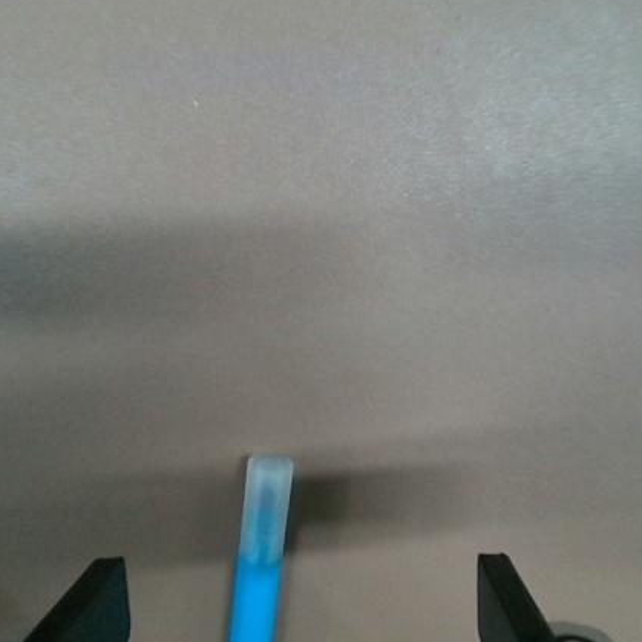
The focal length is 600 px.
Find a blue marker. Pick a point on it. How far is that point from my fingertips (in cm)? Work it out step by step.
Where the fingertips would meet: pixel (303, 566), depth ≈ 16.4 cm
Blue marker: pixel (268, 474), depth ≈ 19.7 cm
Forward = object depth − fingertip depth = 19.7 − 16.4 = 3.3 cm
Right of the fingertips ≈ -1.4 cm
Down from the fingertips ≈ -1.9 cm
Straight-line distance = √(forward² + right² + down²) = √(3.3² + (-1.4)² + (-1.9)²) = 4.1 cm
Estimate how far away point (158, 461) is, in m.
0.199
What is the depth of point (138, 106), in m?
0.172
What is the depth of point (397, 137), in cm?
17.7
